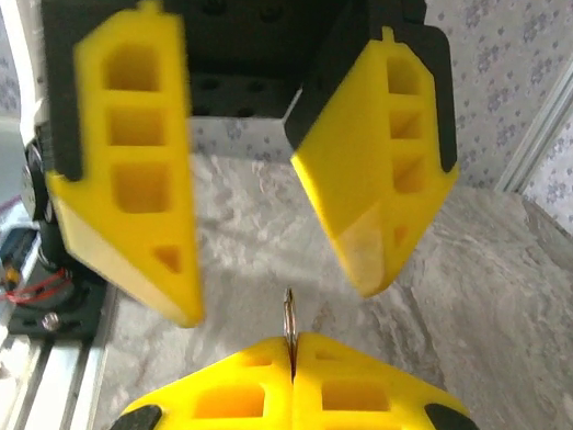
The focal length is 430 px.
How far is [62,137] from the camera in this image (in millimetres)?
77

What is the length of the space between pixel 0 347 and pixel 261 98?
33.6 centimetres

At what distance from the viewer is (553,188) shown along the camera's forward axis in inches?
31.83

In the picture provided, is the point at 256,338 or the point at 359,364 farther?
the point at 256,338

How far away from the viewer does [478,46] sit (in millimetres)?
709

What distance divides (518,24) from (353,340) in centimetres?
60.8

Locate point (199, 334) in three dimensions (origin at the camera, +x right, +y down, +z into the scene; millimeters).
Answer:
(-81, 111, 404)

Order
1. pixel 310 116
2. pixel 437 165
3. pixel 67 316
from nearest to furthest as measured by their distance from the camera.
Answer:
pixel 437 165
pixel 310 116
pixel 67 316

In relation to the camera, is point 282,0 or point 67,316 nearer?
point 282,0

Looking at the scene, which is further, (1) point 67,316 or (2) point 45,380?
(1) point 67,316

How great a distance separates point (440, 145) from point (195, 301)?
73 mm

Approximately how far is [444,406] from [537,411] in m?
0.45

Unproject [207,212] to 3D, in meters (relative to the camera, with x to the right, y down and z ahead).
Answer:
(-0.103, -0.004, 0.559)

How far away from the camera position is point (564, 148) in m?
0.79

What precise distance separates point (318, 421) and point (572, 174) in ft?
2.91

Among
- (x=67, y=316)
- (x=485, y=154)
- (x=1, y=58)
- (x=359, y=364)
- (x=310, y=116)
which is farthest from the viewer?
(x=485, y=154)

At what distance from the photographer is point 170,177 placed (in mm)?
85

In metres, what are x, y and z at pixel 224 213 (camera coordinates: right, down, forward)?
(-0.083, -0.003, 0.568)

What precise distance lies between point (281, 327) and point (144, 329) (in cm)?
13.1

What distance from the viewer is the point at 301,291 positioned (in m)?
0.48

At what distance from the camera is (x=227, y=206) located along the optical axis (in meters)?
0.58

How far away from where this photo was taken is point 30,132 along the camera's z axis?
13.50 inches

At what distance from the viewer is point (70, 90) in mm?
78
